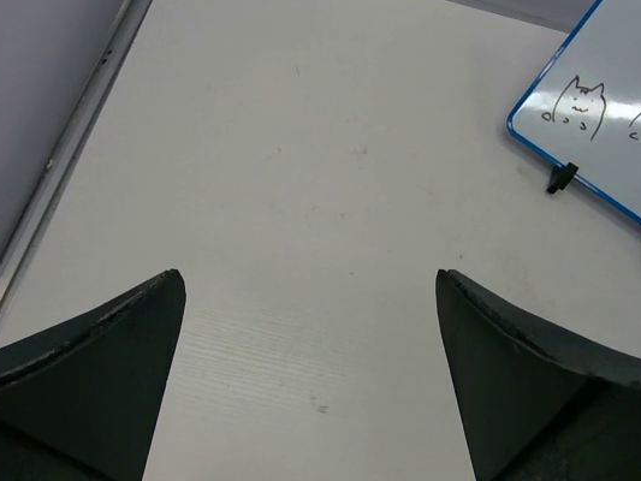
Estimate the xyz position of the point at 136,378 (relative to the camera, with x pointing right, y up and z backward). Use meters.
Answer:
(-0.044, -0.033, -0.115)

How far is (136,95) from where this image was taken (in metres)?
0.515

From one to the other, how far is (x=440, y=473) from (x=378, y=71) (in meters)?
0.444

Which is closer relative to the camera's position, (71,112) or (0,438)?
(0,438)

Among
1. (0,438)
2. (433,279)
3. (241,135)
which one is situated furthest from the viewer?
(241,135)

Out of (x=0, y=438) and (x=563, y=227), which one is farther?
(x=563, y=227)

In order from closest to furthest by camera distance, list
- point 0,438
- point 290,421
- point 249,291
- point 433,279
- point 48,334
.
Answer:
point 0,438 → point 48,334 → point 290,421 → point 249,291 → point 433,279

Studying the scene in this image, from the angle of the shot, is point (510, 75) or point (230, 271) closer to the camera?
point (230, 271)

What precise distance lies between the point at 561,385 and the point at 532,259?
0.476 metres

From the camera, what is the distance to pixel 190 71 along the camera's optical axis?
0.537 metres

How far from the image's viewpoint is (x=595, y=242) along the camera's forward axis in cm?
52.8

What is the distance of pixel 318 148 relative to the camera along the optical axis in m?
0.522

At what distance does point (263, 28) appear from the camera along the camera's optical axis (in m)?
0.578

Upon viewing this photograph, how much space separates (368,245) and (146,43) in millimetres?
348

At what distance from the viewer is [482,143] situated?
0.558 meters

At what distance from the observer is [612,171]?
0.519 meters

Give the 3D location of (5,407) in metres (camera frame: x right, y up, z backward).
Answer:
(-0.046, -0.024, -0.070)

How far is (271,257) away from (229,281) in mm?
47

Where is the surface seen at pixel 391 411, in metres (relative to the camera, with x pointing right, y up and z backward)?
(0.064, -0.154, -0.429)

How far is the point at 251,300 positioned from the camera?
17.67 inches

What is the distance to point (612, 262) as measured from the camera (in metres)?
0.520

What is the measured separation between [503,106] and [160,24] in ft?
1.417
